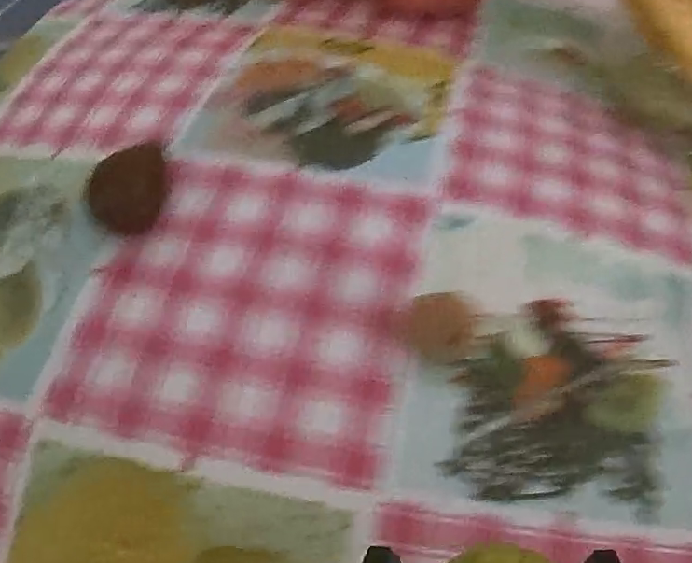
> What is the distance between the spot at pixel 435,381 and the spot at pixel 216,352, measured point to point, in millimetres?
~76 mm
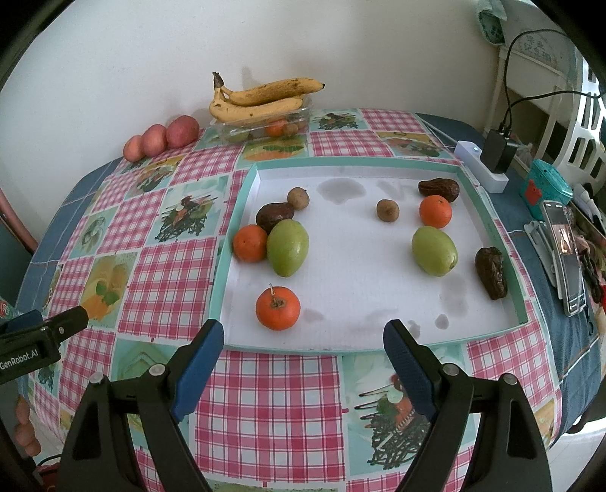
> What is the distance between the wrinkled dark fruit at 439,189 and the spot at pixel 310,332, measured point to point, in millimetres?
~224 mm
